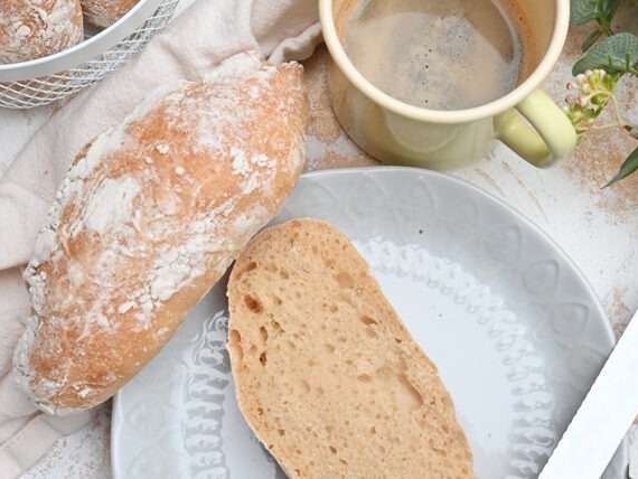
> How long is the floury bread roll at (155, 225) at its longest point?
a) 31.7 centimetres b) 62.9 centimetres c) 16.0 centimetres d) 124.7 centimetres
c
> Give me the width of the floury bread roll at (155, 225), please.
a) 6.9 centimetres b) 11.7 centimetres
a
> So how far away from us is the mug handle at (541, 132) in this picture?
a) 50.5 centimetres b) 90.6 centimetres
a
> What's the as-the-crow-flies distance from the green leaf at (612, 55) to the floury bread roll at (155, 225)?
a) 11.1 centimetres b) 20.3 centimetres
b
